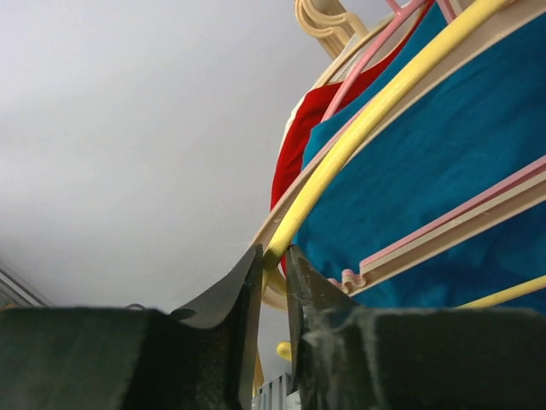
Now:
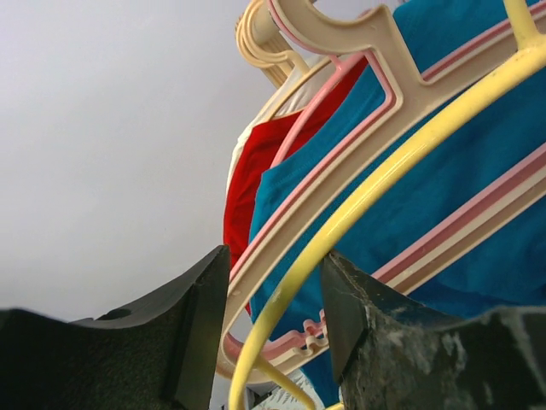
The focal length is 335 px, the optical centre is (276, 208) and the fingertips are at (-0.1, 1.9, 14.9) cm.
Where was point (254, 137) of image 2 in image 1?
[307, 102]
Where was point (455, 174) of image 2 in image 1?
[528, 136]
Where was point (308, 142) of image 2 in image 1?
[360, 95]
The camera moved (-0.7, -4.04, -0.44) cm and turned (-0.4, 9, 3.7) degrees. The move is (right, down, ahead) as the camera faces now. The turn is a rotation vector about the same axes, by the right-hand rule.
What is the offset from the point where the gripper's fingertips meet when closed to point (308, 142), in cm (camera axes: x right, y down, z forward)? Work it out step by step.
Same point in image 1: (360, 95)
Lens distortion: small
With the camera's turn undone = (360, 95) rotated by (0.4, -9, -3.7) degrees = (299, 92)
Parallax in y = 92 - 142 = -50 px
Pixels from centre = 92 - 208 = -116 px
Depth = (focal length * move down - pixels from centre * move ahead) / parallax = (335 * (-4.04) - (-116) * (-0.44)) / (-50) = (-1353.4 - 51.04) / (-50) = -1404.44 / (-50) = 28.1 cm
Right of the camera = (x - centre x) * depth / focal length = (308 - 276) * 28.1 / 335 = 2.7 cm
Down from the camera = (y - centre y) * depth / focal length = (142 - 208) * 28.1 / 335 = -5.5 cm
From the fingertips = (right, down, depth) - fingertips = (2.7, -5.5, 28.1) - (-0.1, 1.9, 14.9) = (2.8, -7.4, 13.2) cm
Between the fingers? no
